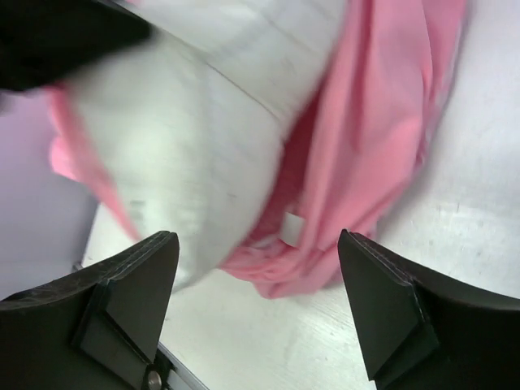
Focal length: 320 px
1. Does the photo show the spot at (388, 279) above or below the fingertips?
Below.
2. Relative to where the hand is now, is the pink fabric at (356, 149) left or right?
Right.
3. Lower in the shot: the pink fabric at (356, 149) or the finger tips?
The finger tips.
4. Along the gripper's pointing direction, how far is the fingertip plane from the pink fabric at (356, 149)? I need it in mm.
125 mm.
